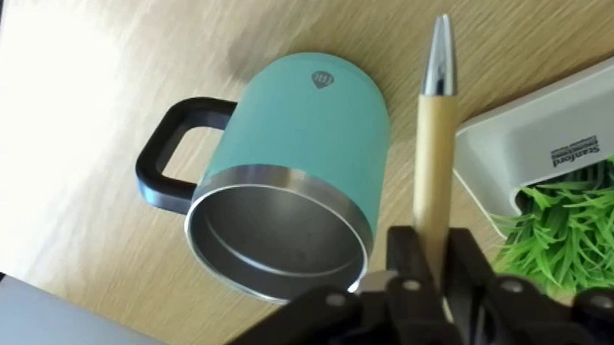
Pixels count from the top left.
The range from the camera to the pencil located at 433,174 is 158 millimeters.
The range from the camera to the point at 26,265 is 532 millimeters.
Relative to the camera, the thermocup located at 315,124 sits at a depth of 258 millimeters.
